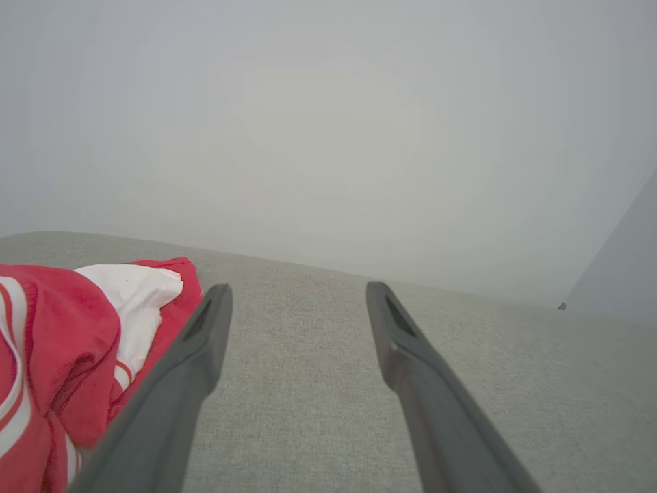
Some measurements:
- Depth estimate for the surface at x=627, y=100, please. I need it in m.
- 0.544 m.
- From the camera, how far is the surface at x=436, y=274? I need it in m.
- 0.654 m.
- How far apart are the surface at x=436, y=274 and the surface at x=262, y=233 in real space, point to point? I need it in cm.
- 33.6 cm.
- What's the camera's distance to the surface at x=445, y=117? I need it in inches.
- 20.1 in.
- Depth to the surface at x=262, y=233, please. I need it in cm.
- 56.0 cm.
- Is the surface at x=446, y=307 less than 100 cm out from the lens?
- Yes.
